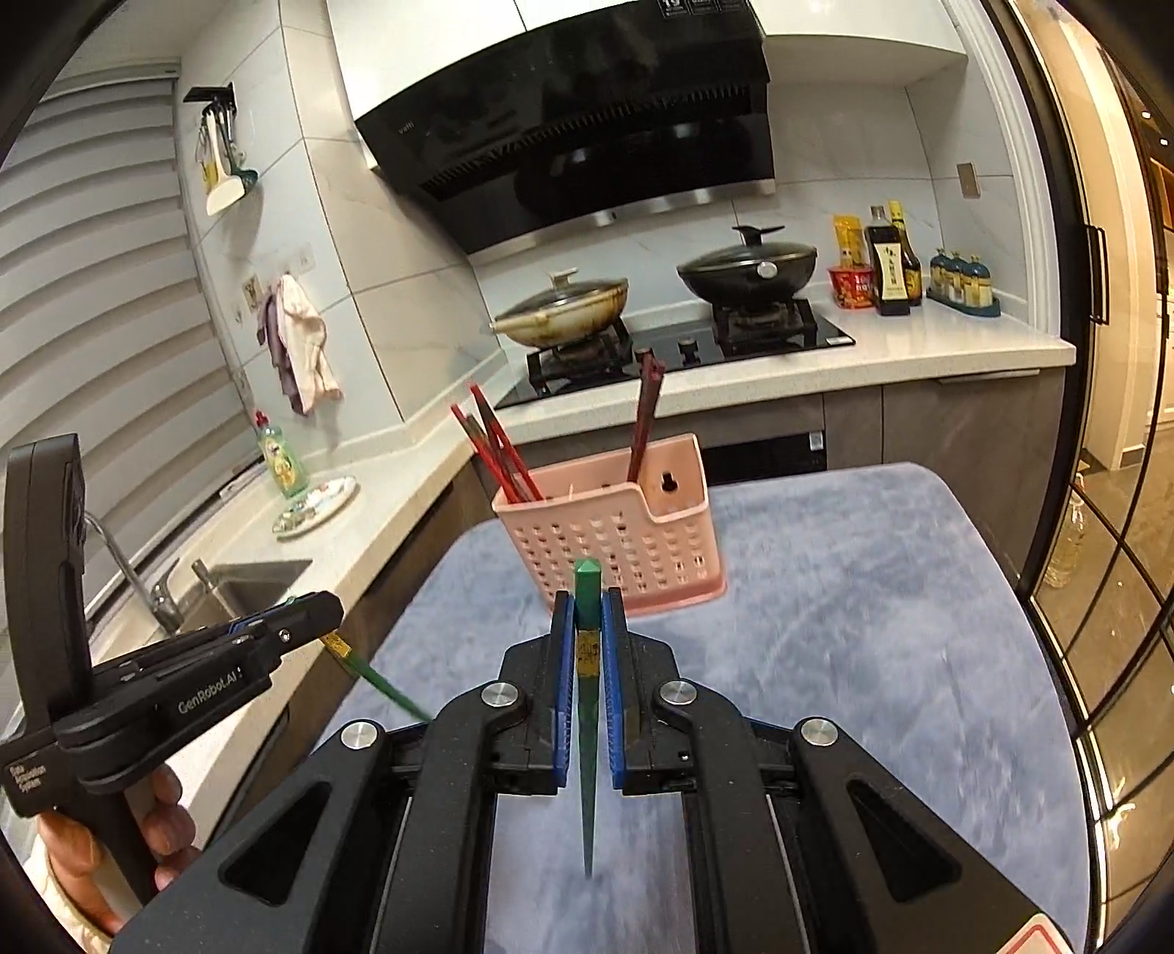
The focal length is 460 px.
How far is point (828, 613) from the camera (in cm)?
35.3
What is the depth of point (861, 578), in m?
0.368
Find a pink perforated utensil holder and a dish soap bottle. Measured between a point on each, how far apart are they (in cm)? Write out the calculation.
Pink perforated utensil holder: at (650, 534), depth ≈ 38.8 cm
Dish soap bottle: at (291, 478), depth ≈ 92.4 cm
Offset across the image ≈ 77.1 cm
Depth offset = 92.4 - 38.8 = 53.6 cm
Total distance = √(offset across the image² + depth offset²) = √(77.1² + 53.6²) = 93.9 cm
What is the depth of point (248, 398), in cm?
96.2
